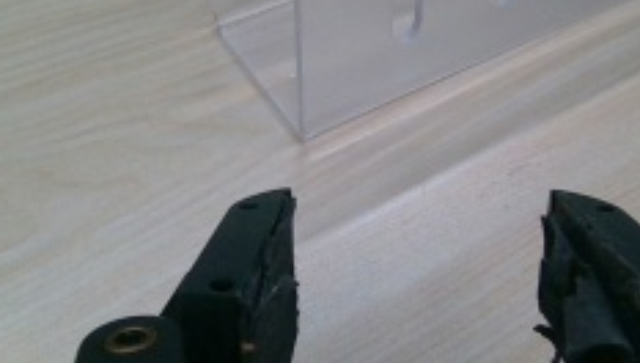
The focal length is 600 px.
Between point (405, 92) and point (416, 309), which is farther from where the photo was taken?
point (405, 92)

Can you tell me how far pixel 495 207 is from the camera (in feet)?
0.59

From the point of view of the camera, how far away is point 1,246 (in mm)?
172

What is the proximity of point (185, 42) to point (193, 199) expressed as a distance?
70 millimetres

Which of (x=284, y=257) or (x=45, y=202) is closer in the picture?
(x=284, y=257)

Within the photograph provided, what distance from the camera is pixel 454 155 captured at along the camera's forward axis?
7.51 inches

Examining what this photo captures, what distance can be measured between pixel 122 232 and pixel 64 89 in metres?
0.06

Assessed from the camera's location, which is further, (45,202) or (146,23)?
(146,23)

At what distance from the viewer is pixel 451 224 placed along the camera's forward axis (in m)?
0.18

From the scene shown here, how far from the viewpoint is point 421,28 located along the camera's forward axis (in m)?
0.18

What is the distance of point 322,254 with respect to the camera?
17.0 cm

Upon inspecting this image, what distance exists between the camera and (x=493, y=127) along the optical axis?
7.80 inches

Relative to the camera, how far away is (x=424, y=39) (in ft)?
0.61

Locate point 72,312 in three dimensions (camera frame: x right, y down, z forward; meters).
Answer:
(-0.064, 0.034, 0.160)

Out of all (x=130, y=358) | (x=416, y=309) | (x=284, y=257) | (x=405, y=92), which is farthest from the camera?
(x=405, y=92)

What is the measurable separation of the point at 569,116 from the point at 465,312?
8.6cm

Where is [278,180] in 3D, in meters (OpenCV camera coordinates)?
(-0.012, 0.000, 0.185)

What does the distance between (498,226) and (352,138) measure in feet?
0.18

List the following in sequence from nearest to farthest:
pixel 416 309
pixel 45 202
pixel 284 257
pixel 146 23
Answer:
pixel 284 257
pixel 416 309
pixel 45 202
pixel 146 23

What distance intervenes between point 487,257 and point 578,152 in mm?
54

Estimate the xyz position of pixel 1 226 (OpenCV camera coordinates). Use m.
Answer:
(-0.090, 0.013, 0.176)

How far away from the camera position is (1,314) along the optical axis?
6.30 inches

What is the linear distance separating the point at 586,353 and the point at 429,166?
0.12m
